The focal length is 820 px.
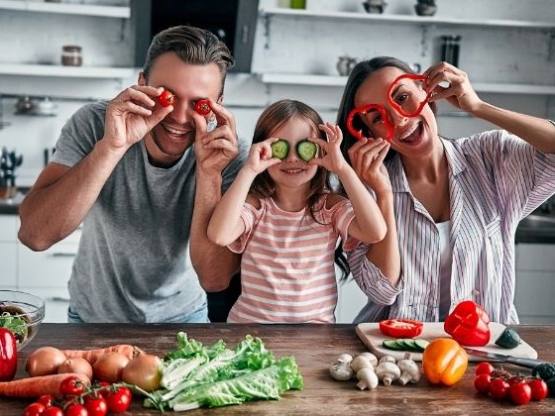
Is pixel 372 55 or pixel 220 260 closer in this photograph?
pixel 220 260

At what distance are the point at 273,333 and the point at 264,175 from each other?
0.52 metres

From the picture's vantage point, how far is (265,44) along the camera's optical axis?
4730 mm

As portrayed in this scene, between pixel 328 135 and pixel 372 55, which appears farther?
pixel 372 55

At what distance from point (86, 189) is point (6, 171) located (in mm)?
2457

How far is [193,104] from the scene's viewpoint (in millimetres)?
2226

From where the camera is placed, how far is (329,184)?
2.50m

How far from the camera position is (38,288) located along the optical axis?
13.6 feet

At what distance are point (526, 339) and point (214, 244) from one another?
0.88 m

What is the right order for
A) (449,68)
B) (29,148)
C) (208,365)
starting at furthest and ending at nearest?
1. (29,148)
2. (449,68)
3. (208,365)

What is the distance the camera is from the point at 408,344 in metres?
1.99

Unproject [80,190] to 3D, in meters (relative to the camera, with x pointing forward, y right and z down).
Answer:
(2.20, -0.53, -0.05)

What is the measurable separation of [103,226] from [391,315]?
892mm

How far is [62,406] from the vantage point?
1563 millimetres

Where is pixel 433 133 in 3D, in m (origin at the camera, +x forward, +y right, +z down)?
(2.36, 0.45, -0.22)

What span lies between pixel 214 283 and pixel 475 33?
3.08 metres

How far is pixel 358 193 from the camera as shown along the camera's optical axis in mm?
2170

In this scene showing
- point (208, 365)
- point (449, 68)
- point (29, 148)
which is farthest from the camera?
point (29, 148)

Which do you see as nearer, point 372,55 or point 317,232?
point 317,232

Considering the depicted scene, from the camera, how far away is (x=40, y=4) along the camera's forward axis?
426cm

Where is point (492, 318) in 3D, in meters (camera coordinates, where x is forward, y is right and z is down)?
(2.40, 0.63, 0.32)

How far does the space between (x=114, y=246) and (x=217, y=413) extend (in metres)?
0.92

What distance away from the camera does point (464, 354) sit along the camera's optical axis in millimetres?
1848
